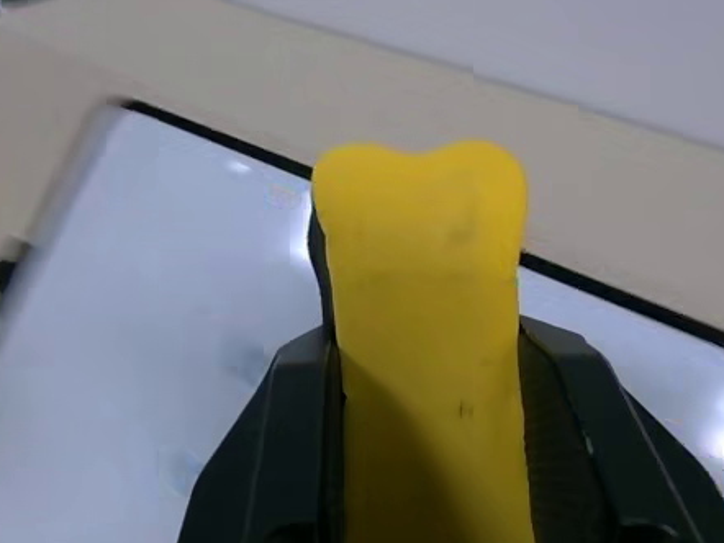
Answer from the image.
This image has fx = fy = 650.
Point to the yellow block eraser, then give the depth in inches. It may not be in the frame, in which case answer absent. (428, 386), 3.5 inches
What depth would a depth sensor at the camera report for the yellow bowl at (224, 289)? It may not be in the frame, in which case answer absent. absent
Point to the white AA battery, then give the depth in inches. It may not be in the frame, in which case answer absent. absent
